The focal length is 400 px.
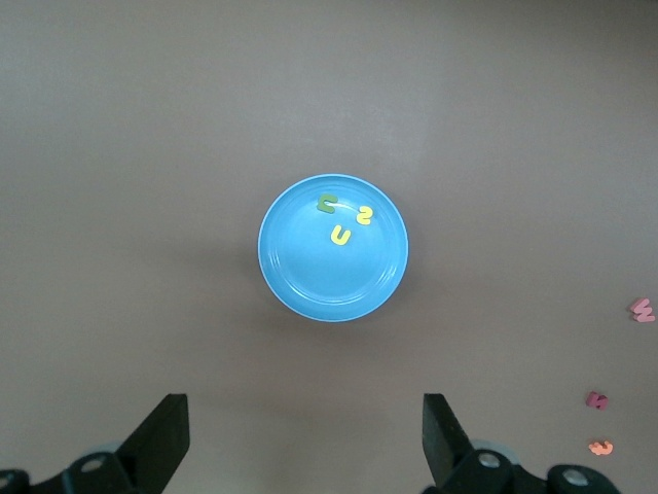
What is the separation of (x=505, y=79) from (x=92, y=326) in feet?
2.177

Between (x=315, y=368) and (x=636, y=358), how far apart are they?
1.546 feet

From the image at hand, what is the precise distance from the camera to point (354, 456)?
606 mm

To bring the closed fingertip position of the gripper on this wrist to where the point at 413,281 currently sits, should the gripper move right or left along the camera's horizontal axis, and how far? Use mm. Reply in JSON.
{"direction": "right", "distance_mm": 125}

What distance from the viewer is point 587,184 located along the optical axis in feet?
1.756

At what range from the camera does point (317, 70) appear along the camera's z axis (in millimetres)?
511

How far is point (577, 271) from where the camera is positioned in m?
0.556

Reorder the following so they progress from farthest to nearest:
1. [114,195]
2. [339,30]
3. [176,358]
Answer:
[176,358]
[114,195]
[339,30]

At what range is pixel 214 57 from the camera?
20.04 inches

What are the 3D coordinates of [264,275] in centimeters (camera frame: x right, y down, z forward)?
(-9.0, 3.2, 53.1)

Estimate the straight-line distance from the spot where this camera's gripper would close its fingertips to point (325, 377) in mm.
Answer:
437

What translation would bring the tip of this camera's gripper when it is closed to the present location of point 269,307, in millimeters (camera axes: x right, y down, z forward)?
(-78, 17, 401)

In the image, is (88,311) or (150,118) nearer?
(150,118)

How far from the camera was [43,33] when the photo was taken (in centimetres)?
50.5

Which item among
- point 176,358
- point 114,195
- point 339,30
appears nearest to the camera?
point 339,30

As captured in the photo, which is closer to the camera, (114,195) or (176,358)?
(114,195)

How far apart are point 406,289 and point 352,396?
18.0 centimetres

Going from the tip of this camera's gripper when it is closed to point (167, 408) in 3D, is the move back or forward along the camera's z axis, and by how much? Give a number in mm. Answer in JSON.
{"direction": "back", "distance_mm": 30}

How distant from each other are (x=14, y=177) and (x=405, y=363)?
0.600 meters

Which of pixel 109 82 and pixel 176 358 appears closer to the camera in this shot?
pixel 109 82

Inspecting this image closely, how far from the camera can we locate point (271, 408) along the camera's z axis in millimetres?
592

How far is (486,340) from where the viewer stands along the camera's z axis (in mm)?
573

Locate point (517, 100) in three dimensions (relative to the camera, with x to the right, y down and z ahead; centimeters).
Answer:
(24.3, -19.8, 51.7)

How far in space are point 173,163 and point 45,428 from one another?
0.450 metres

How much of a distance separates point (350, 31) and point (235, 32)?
145 mm

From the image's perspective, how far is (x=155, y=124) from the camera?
0.523 meters

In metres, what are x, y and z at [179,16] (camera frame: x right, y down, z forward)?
(-0.194, -0.297, 0.501)
